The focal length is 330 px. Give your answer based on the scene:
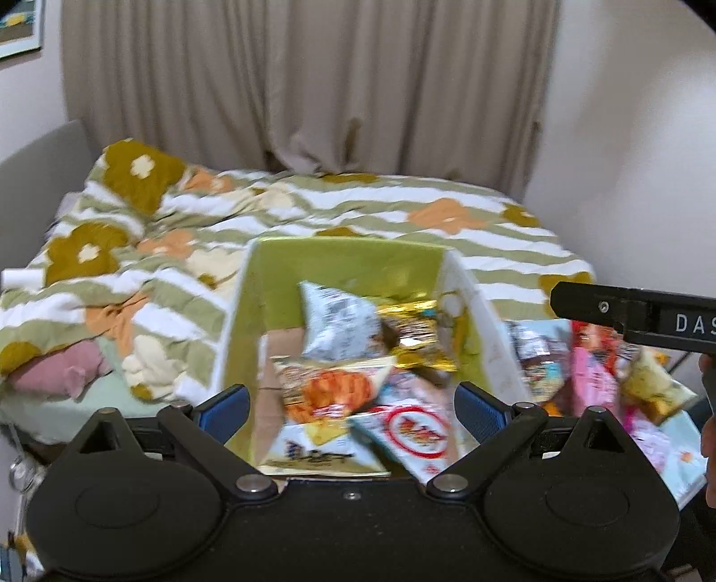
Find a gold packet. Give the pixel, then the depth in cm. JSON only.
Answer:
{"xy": [412, 331], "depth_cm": 37.6}

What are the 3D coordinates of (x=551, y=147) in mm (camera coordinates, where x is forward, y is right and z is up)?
(1206, 914, 757)

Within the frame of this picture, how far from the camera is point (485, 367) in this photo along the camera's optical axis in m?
0.322

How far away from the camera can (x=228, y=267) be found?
798mm

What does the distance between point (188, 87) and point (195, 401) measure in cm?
123.0

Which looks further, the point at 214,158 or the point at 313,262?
the point at 214,158

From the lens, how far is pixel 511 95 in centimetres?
116.2

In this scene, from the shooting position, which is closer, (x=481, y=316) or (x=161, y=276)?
(x=481, y=316)

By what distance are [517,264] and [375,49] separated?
972mm

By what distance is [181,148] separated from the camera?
120.2cm

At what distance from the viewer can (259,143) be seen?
1255 millimetres

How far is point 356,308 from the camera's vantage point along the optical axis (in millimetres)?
370

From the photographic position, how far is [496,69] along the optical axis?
107.8 centimetres

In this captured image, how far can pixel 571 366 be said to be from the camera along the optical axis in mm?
358

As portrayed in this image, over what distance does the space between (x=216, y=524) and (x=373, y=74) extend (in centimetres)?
141.6

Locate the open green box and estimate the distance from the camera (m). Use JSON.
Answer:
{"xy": [349, 260], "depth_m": 0.404}

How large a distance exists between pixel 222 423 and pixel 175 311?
62.1 cm

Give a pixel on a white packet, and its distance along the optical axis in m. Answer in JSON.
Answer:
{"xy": [336, 327], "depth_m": 0.344}

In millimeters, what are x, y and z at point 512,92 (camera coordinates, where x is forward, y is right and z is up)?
(1152, 726, 1004)

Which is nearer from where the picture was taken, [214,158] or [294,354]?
[294,354]

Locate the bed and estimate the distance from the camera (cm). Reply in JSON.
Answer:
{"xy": [313, 215], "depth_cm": 105.7}

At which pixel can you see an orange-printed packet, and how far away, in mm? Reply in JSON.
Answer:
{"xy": [331, 394], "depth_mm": 289}
